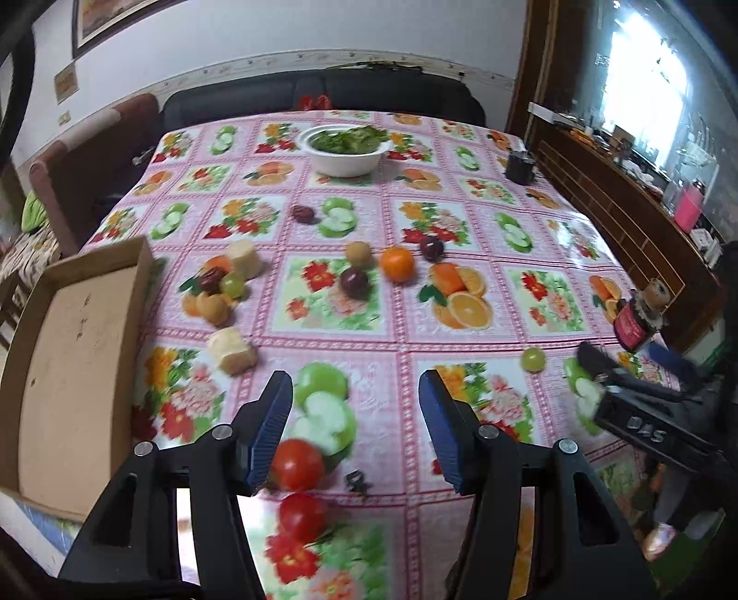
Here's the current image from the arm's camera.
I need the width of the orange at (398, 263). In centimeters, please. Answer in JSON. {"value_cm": 3.3}
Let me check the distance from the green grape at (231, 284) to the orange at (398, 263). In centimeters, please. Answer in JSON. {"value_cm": 15.8}
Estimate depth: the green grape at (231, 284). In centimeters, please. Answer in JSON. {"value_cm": 24.9}
